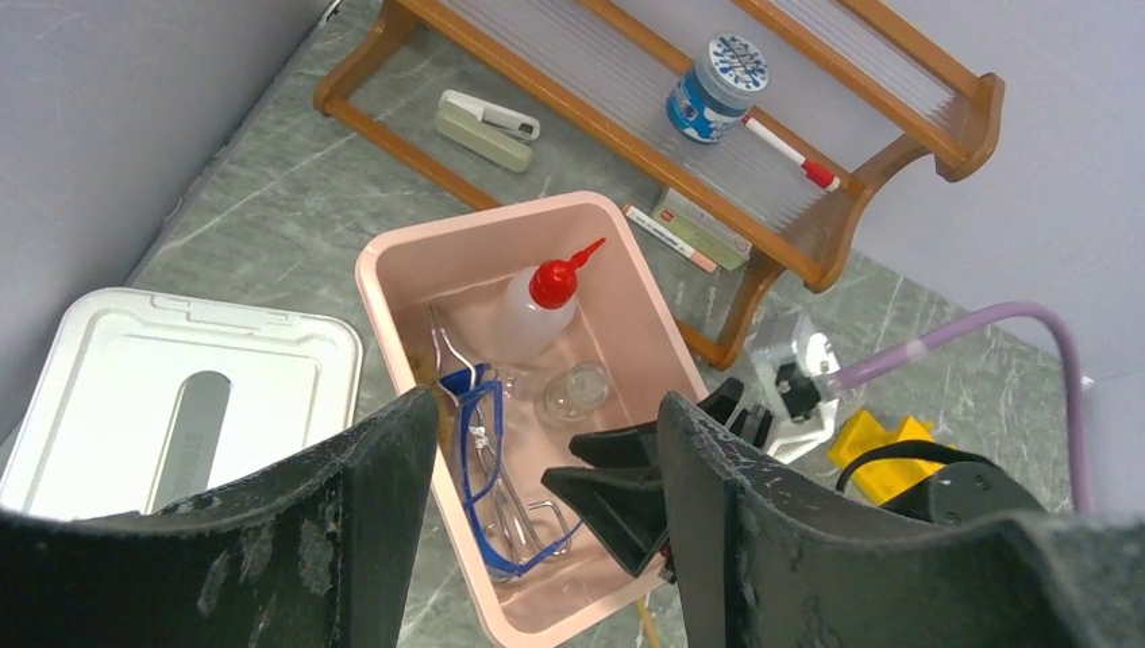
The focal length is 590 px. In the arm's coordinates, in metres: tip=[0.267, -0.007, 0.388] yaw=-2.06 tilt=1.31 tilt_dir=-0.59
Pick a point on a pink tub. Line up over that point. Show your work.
Pink tub: pixel (443, 262)
Spot straight below the gripper: (400, 518)
Gap right in the image: about 0.002 m
Gap up in the image: about 0.185 m
Image right, in the arm's axes = (cos(yaw), sin(yaw)) = (cos(-2.06), sin(-2.06)) = (-0.470, -0.883)
Image up, in the arm's axes = (-sin(yaw), cos(yaw)) = (0.883, -0.470)
Move = gap right * image right + gap up * image up = 0.002 * (-0.470, -0.883) + 0.185 * (0.883, -0.470) = (0.162, -0.089) m
Target = tip + move = (0.267, -0.007) + (0.162, -0.089) = (0.429, -0.096) m
Length of the move = sqrt(0.162^2 + (-0.089)^2) = 0.185 m
Lined up already (within 0.02 m)? 0.185 >= 0.02, so no
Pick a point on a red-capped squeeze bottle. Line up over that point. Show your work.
Red-capped squeeze bottle: pixel (538, 300)
Spot straight below the gripper: (400, 518)
Gap right in the image: about 0.075 m
Gap up in the image: about 0.157 m
Image right, in the arm's axes = (cos(yaw), sin(yaw)) = (cos(-2.06), sin(-2.06)) = (-0.470, -0.883)
Image up, in the arm's axes = (-sin(yaw), cos(yaw)) = (0.883, -0.470)
Move = gap right * image right + gap up * image up = 0.075 * (-0.470, -0.883) + 0.157 * (0.883, -0.470) = (0.103, -0.140) m
Target = tip + move = (0.267, -0.007) + (0.103, -0.140) = (0.370, -0.147) m
Length of the move = sqrt(0.103^2 + (-0.140)^2) = 0.174 m
Lined up already (within 0.02 m)? 0.174 >= 0.02, so no
